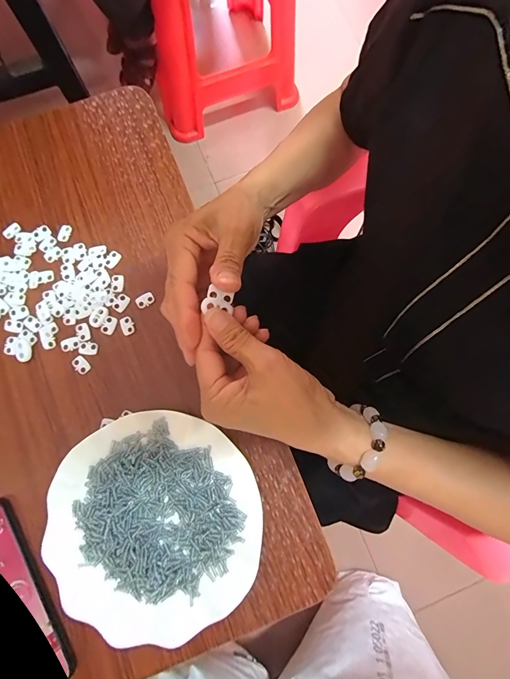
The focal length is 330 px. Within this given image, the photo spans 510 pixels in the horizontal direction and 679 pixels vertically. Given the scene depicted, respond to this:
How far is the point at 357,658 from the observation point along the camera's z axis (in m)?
0.60

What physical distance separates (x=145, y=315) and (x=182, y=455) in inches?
5.71

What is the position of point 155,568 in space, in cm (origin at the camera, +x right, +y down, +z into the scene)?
(-8.7, 20.1, 29.1)

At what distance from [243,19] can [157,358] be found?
1.26 m

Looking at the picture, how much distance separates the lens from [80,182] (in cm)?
37.1

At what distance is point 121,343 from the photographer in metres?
0.34

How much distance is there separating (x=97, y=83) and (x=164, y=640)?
1353mm

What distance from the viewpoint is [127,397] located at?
33.2 cm

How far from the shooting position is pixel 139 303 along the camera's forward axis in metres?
0.35

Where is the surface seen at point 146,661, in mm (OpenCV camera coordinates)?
(-95, 282, 292)

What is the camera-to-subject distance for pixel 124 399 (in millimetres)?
332

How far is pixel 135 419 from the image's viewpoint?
12.11 inches

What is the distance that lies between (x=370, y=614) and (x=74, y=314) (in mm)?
771

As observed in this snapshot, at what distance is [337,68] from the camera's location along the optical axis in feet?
5.43

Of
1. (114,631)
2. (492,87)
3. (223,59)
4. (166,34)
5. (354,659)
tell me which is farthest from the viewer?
(223,59)

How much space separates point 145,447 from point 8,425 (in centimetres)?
14.6

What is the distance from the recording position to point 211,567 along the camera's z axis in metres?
0.29

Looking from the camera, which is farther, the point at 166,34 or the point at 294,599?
the point at 166,34

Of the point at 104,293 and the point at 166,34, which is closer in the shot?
the point at 104,293

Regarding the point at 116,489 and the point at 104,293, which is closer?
the point at 116,489

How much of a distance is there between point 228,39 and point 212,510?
1.44m

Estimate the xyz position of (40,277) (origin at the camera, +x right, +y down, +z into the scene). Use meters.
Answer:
(-0.226, -0.065, 0.348)

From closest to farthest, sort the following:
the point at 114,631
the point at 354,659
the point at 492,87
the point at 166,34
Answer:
the point at 114,631
the point at 492,87
the point at 354,659
the point at 166,34
